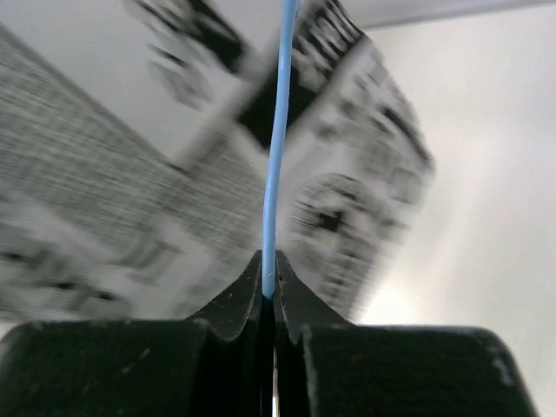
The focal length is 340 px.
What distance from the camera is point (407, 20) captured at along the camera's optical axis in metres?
0.634

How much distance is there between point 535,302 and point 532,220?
9.0cm

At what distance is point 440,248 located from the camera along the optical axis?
425 mm

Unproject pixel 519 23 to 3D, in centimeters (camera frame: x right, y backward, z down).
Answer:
(34.1, -47.6, -26.6)

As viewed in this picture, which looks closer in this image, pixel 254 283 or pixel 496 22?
pixel 254 283

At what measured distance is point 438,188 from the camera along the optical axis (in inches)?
18.04

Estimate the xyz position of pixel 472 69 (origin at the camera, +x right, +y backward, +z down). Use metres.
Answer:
(0.286, -0.495, -0.208)

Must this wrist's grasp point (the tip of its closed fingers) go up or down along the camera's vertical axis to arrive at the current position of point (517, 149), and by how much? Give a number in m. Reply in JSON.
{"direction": "up", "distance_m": 0.095}

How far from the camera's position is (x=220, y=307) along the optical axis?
0.085m

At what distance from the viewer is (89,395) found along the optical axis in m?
0.029

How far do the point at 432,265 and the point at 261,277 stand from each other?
1.223 feet

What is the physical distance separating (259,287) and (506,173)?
16.60 inches

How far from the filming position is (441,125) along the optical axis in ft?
1.617

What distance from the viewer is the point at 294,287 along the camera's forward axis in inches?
3.96

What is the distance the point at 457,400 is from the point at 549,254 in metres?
0.416

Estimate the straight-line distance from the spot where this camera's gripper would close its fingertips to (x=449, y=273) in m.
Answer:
0.336

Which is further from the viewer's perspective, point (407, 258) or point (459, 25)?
point (459, 25)

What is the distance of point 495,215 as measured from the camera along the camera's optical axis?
39.7 cm

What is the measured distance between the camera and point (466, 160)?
0.447 meters

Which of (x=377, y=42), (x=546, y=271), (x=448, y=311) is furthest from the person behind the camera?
(x=377, y=42)

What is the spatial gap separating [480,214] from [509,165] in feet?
0.225

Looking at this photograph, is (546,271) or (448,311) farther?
(448,311)

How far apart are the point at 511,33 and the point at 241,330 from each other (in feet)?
1.959

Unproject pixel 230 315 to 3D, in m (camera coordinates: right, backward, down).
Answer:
(-0.011, -0.080, 0.025)

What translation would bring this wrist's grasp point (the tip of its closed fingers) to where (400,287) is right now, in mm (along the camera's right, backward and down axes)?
(161, -289, 79)

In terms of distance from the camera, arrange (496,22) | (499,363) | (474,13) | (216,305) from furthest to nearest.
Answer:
(474,13)
(496,22)
(216,305)
(499,363)

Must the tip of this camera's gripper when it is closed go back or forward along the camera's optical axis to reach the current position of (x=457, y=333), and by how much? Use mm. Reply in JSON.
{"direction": "back", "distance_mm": 115}
